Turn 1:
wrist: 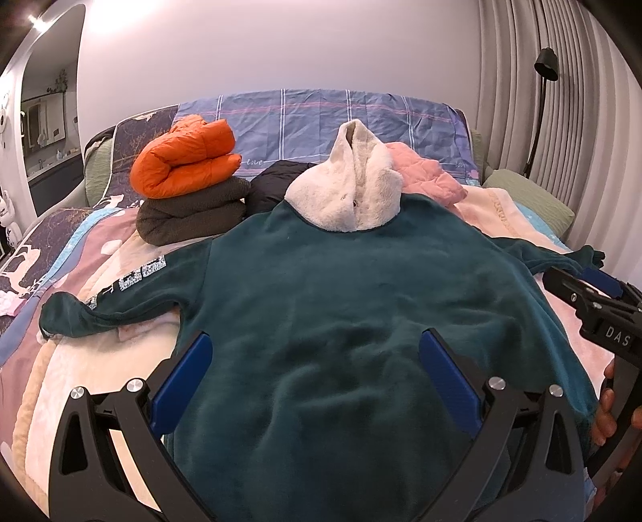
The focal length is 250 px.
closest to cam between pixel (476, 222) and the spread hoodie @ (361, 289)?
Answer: the spread hoodie @ (361, 289)
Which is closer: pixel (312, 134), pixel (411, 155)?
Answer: pixel (411, 155)
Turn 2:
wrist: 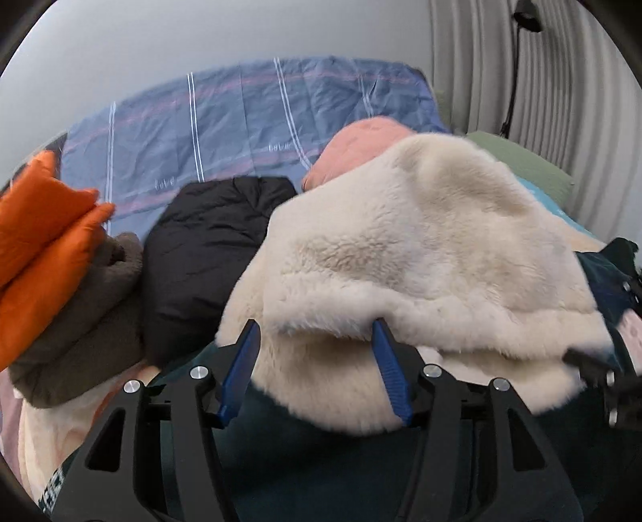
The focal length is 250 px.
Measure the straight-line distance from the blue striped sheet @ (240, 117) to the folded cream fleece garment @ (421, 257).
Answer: approximately 74.9 cm
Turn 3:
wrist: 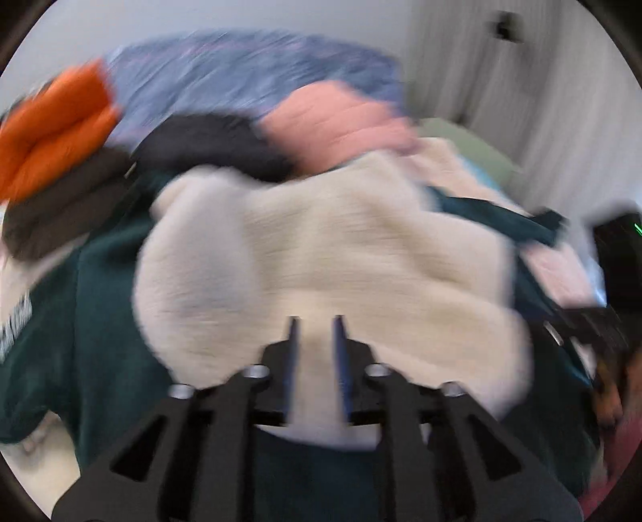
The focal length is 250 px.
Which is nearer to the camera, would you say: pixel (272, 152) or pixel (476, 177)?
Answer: pixel (272, 152)
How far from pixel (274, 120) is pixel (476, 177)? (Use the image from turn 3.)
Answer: approximately 71.9 cm
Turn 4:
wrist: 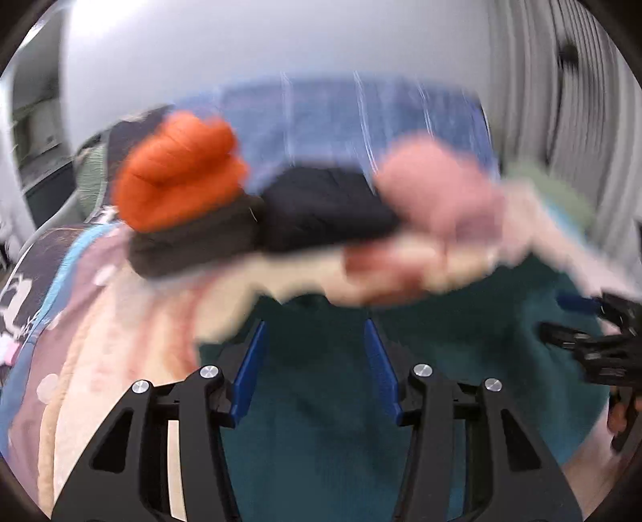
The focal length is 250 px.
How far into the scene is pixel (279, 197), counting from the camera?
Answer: approximately 41.6 cm
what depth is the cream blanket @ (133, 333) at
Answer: approximately 26.3 cm
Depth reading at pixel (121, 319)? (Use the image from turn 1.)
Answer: approximately 22.0 cm
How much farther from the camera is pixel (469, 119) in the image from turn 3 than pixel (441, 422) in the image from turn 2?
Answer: 88.5 cm
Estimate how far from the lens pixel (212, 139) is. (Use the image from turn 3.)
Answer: approximately 31.5 cm
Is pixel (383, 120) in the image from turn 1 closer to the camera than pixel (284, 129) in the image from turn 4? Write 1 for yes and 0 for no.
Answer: 0
